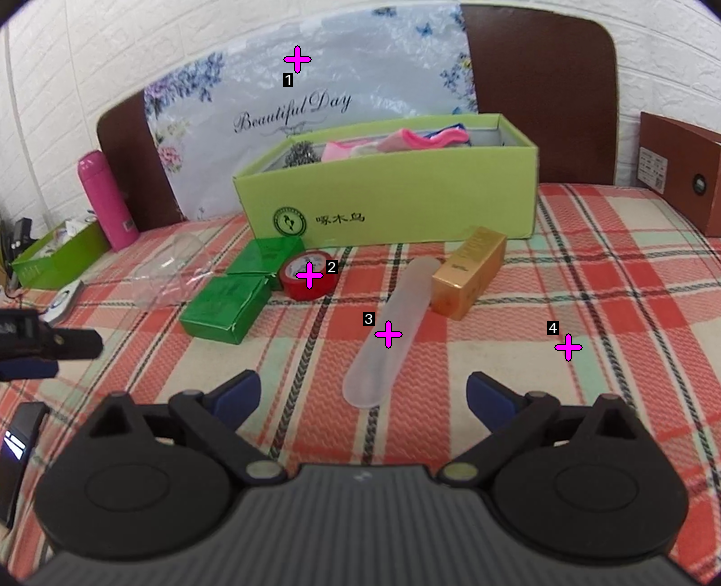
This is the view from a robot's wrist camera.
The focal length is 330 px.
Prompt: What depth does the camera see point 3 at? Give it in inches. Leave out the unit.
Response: 8.3

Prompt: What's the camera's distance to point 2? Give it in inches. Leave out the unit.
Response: 10.4

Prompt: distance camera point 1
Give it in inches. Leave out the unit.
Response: 13.6

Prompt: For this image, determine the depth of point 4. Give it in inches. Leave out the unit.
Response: 7.2

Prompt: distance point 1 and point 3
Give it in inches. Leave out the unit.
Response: 14.2

